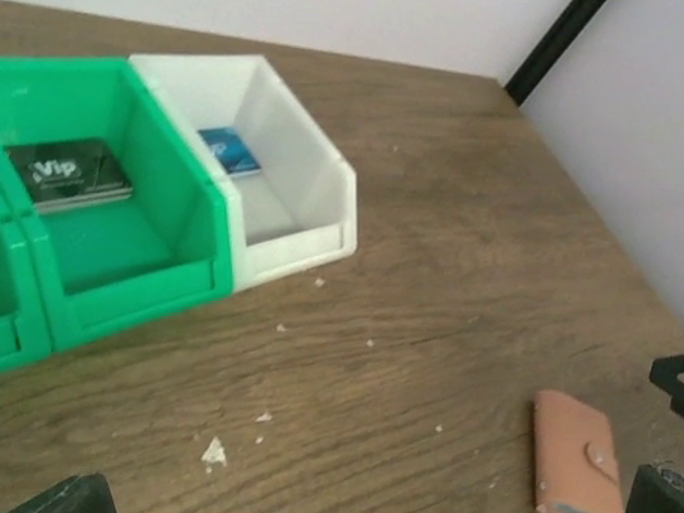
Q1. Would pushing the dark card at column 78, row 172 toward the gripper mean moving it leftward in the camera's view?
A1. no

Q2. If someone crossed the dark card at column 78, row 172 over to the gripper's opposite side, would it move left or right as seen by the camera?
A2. right

